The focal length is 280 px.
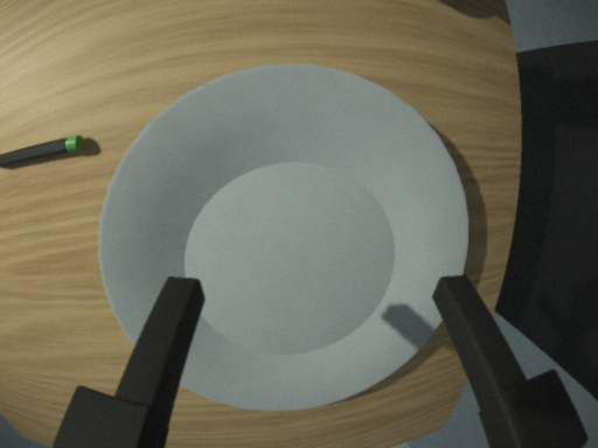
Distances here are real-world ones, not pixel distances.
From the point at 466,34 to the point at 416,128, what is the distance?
0.104 m

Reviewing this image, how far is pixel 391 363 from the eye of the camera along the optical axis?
192mm

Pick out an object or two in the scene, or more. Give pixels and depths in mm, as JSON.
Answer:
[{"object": "plate", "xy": [287, 232], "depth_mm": 162}, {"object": "pencil", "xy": [42, 151], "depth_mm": 116}]

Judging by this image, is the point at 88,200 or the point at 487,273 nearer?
the point at 88,200

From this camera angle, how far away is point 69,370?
0.174 metres

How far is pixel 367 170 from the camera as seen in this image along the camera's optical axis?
0.156 metres

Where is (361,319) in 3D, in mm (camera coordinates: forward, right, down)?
(191, 46, 70)

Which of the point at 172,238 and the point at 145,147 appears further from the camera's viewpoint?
the point at 172,238

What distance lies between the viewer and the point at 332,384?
193 mm

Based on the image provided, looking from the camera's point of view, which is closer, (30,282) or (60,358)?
(30,282)

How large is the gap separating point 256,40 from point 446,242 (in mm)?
174

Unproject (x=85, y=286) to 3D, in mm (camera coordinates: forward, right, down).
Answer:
(155, -154, 45)

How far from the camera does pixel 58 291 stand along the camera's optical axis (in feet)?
0.499

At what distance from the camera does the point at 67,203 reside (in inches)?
5.40

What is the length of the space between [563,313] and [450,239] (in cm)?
47.0

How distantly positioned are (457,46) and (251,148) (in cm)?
16.3

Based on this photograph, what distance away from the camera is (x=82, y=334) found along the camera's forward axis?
165 millimetres

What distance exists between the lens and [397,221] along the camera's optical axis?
0.558 feet
